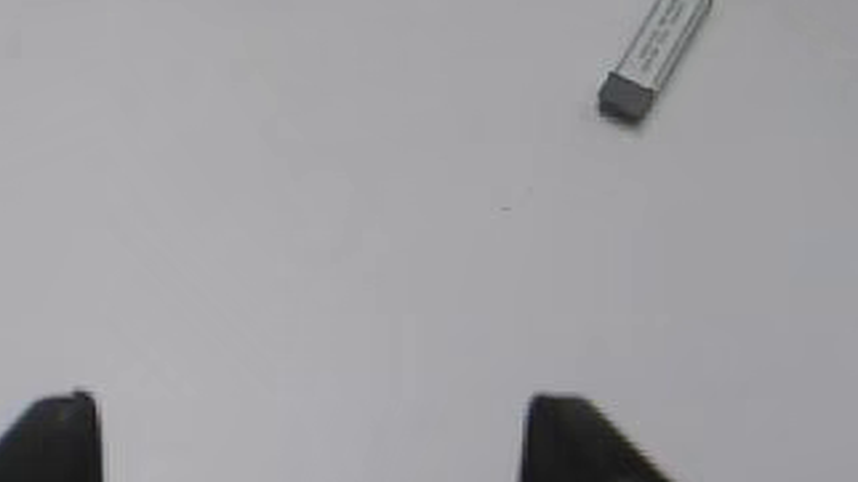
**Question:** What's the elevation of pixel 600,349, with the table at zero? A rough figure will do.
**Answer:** about 0.00 m

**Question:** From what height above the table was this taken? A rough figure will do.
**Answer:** about 0.34 m

